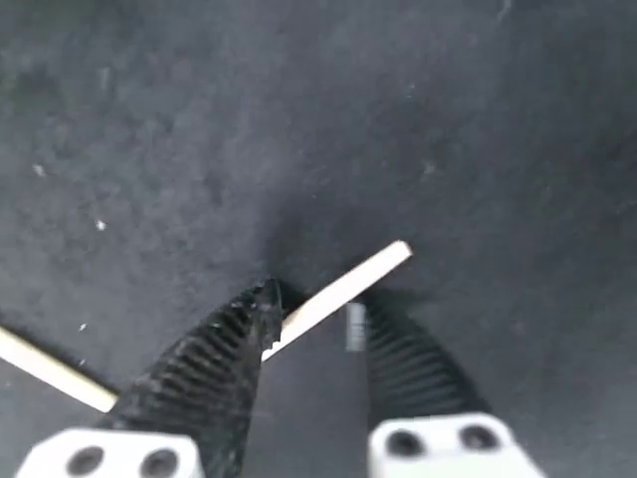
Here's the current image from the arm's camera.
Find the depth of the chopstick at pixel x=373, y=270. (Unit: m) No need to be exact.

0.14

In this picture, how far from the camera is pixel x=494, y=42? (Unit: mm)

106

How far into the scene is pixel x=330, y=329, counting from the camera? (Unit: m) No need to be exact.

0.15

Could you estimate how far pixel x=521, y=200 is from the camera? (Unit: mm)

123

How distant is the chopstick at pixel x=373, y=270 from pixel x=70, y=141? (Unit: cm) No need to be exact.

9

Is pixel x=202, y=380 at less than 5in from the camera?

yes

